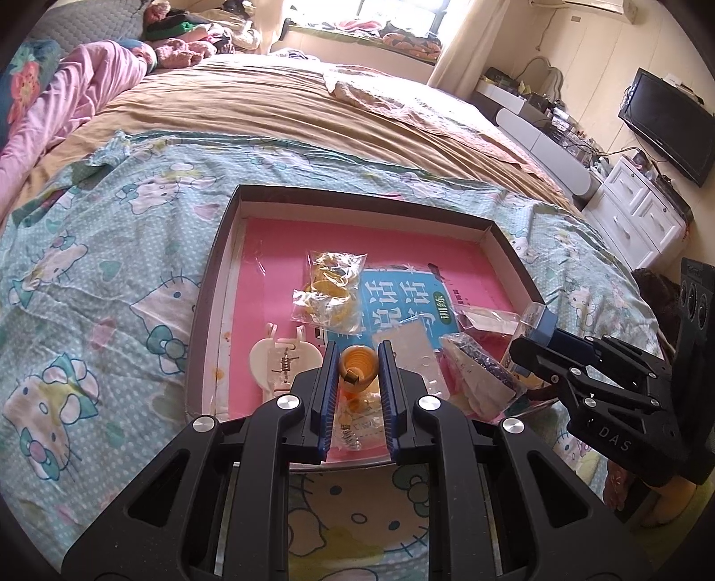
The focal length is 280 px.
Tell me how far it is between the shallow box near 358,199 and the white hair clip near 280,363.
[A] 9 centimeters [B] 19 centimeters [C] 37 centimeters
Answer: [B]
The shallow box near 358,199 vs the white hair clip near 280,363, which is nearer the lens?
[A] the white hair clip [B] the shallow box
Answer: [A]
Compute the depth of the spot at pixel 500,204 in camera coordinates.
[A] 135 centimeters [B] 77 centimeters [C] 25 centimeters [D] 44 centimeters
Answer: [D]
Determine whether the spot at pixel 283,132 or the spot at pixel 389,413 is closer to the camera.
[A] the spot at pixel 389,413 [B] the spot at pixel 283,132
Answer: [A]
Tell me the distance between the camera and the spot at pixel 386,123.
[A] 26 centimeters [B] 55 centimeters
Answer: [B]
